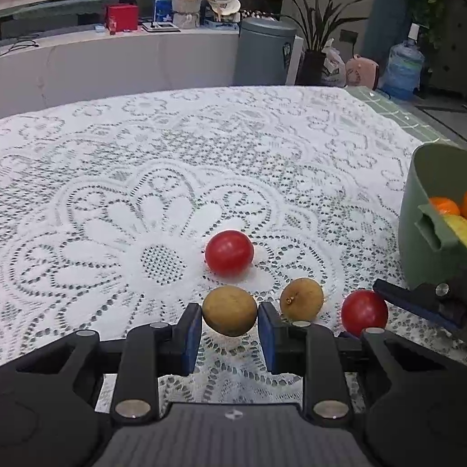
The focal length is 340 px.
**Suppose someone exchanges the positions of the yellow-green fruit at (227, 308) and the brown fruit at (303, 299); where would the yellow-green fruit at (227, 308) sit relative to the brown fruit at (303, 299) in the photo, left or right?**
Right.

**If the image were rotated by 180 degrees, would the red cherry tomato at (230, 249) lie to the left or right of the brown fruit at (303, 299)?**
Right.

